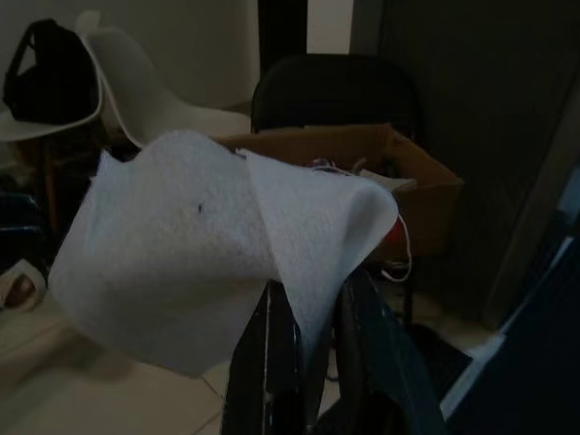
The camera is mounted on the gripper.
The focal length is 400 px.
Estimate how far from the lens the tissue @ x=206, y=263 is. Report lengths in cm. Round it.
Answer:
9
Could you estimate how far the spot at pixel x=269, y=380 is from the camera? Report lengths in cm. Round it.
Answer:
7
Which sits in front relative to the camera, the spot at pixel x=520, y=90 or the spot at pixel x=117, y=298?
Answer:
spot at pixel x=117, y=298
